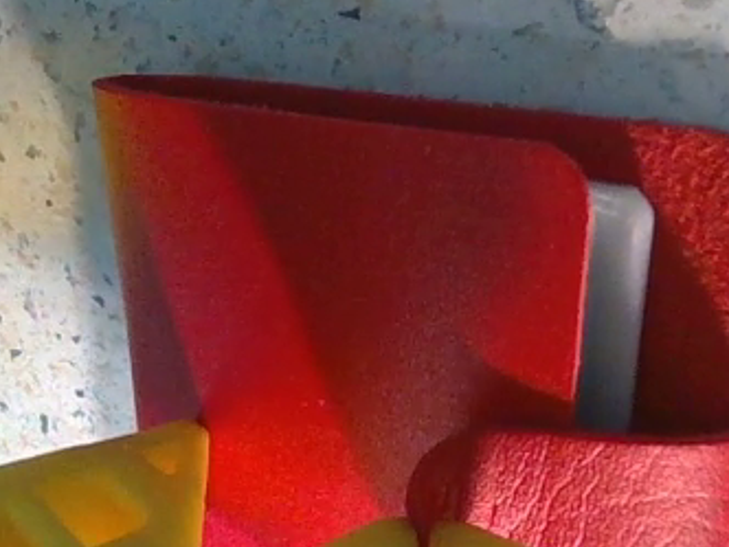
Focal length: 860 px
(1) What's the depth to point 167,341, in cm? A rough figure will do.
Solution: 12 cm from the camera.
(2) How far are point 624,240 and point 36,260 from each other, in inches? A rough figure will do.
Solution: The distance is about 4 in.
